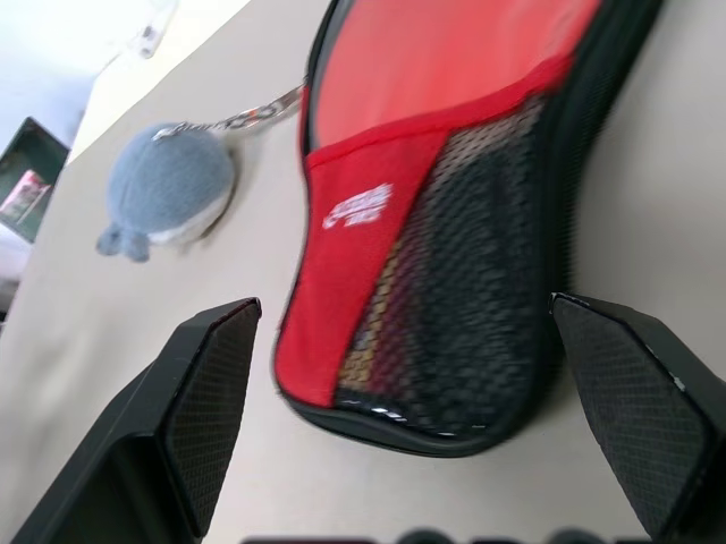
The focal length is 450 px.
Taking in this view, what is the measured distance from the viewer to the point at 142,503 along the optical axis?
0.200 ft

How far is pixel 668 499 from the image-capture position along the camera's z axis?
0.066 metres

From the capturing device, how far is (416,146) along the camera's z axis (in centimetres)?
16.6

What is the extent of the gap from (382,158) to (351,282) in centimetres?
5.2

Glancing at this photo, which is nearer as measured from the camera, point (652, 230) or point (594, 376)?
point (594, 376)

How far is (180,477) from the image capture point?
6.3cm

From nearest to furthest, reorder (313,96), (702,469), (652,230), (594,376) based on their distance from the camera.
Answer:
(702,469)
(594,376)
(652,230)
(313,96)

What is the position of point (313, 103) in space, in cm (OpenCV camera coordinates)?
(-2.3, -9.0, 23.9)

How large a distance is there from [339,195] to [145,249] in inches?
6.34

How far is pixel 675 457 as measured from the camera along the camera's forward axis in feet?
0.211

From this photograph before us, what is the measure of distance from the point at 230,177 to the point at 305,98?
2.99 inches

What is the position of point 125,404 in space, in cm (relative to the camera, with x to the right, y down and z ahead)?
(-3.3, 1.9, 6.4)

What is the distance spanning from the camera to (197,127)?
279mm

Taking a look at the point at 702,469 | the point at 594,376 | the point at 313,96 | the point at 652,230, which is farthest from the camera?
the point at 313,96

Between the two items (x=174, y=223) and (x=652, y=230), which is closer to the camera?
(x=652, y=230)

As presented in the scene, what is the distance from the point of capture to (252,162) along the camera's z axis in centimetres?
30.1

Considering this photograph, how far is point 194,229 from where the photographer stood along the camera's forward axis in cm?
28.5

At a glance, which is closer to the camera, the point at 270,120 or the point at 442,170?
the point at 442,170

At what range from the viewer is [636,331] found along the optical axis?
7.5cm

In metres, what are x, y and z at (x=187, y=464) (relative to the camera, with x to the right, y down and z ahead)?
(-0.025, 0.028, 0.065)

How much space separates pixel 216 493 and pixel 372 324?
84 mm

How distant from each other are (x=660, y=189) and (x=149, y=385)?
5.59 inches

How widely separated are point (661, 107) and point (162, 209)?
251mm
